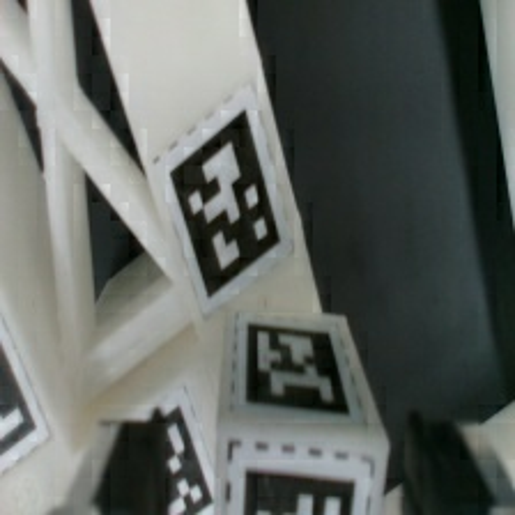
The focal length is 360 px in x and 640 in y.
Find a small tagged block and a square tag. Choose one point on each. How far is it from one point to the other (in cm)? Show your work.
Small tagged block: pixel (21, 421), depth ~ 10.1 cm
Square tag: pixel (221, 191), depth ~ 8.8 cm
Difference in the image plane ~ 6.6 cm
Depth difference = 10.1 - 8.8 = 1.3 cm
Total distance = sqrt(difference in the image plane**2 + depth difference**2) = sqrt(6.6**2 + 1.3**2) = 6.7 cm
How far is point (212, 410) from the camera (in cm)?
10.0
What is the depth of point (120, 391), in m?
0.107
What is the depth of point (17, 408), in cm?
10.0
